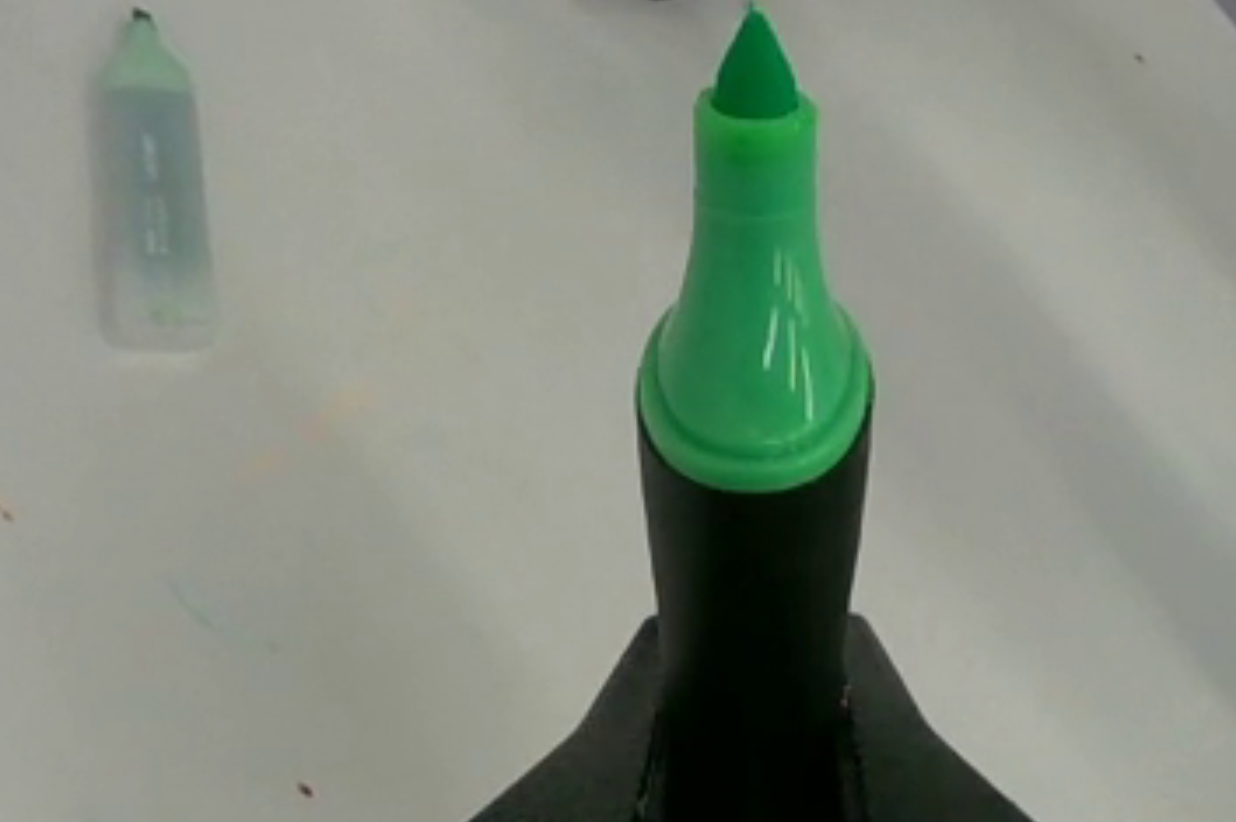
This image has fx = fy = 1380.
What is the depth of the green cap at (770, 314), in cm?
8.8
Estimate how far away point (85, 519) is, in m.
0.318
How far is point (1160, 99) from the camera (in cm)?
60.3
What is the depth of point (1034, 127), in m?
0.551
